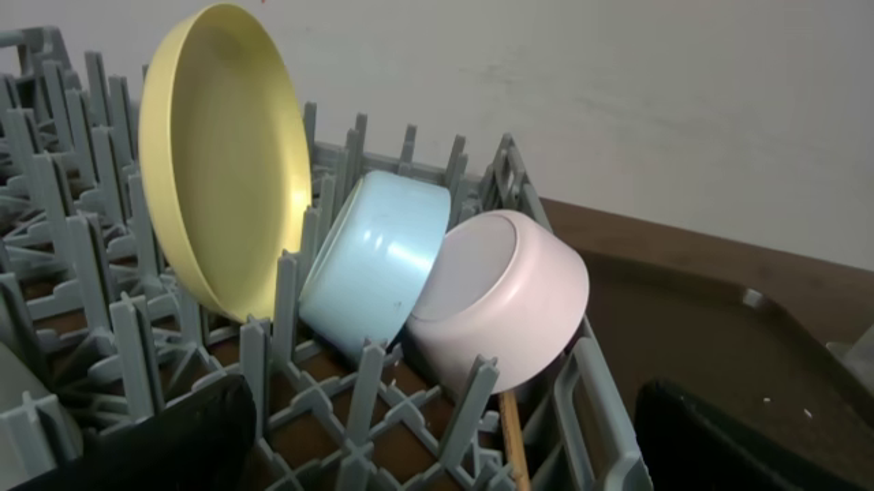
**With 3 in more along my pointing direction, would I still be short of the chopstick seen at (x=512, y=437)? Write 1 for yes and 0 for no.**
1

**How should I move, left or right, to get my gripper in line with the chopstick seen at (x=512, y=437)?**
Right.

